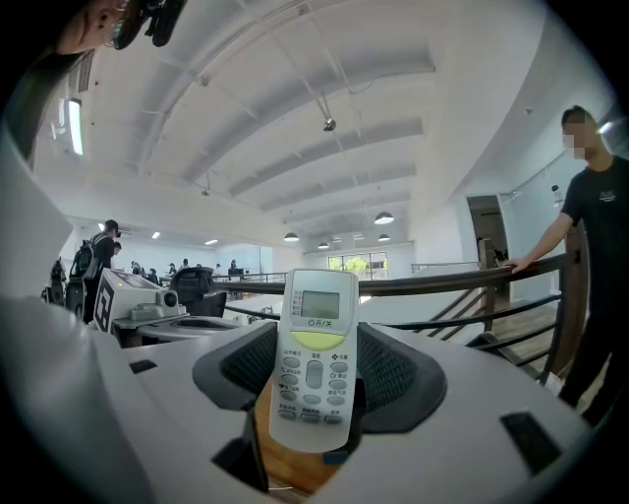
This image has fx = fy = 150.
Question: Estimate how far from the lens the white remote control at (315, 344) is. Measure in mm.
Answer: ~84 millimeters.

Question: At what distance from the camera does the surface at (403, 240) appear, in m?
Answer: ~5.502 meters.

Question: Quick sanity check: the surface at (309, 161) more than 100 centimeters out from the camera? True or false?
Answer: True.

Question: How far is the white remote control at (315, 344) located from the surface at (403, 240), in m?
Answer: ~6.464 meters.

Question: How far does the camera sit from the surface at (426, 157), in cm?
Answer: ~254.4 centimeters.

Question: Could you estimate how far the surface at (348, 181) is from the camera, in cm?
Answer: ~407.8 centimeters.

